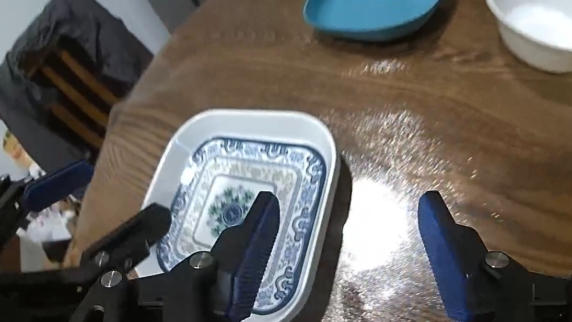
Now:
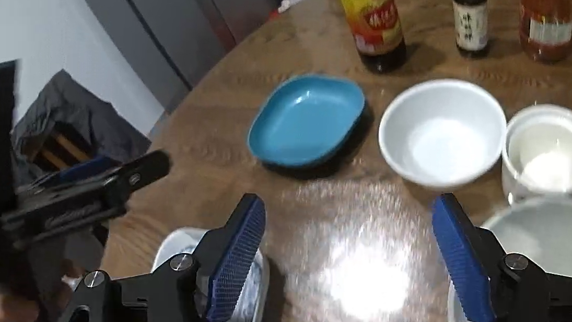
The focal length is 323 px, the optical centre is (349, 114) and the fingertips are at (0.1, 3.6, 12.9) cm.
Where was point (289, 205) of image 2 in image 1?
[359, 83]
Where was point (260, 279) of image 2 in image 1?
[325, 171]
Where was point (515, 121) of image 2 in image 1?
out of view
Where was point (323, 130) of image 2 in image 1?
[400, 4]
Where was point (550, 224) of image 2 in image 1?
out of view
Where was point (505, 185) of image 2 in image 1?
out of view
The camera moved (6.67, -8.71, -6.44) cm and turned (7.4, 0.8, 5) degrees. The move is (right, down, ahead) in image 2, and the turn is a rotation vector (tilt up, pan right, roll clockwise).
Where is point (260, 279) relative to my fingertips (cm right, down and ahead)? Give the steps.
Same point in image 1: (325, 171)
Lens distortion: too large to triangulate
Depth ≈ 25.0 cm
Right of the camera ≈ -7.8 cm
Down from the camera ≈ 14.5 cm
From the fingertips = (right, down, depth) - fingertips = (-7.8, 14.5, 25.0) - (0.1, 3.6, 12.9) = (-7.9, 10.9, 12.1) cm
Between the fingers? no
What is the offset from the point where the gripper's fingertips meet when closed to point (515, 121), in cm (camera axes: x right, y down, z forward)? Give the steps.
Same point in image 1: out of view, so can't triangulate
Depth ≈ 24.5 cm
Right of the camera ≈ 13.9 cm
Down from the camera ≈ 0.6 cm
From the fingertips = (right, down, depth) - fingertips = (13.9, 0.6, 24.5) - (0.1, 3.6, 12.9) = (13.8, -3.0, 11.6) cm
Between the fingers? no
